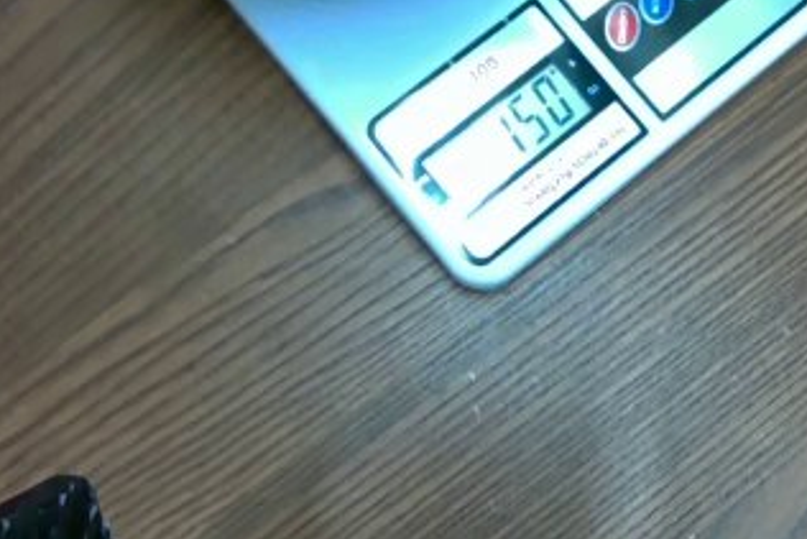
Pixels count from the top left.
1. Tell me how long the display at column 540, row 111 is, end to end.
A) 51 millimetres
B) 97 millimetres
A
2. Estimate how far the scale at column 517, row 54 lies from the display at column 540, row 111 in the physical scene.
19 millimetres
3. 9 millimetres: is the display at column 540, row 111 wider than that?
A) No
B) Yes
B
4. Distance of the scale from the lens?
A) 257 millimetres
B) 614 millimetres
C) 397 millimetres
A
